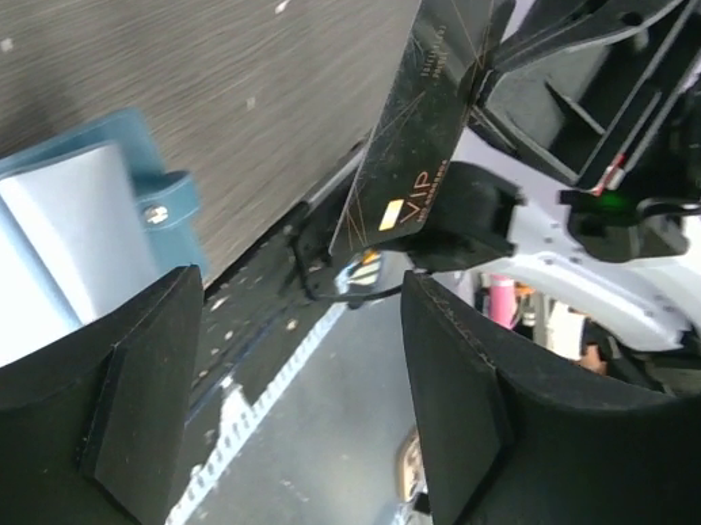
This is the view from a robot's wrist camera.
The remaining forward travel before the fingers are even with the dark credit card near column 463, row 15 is 62 millimeters.
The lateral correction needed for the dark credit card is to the right.
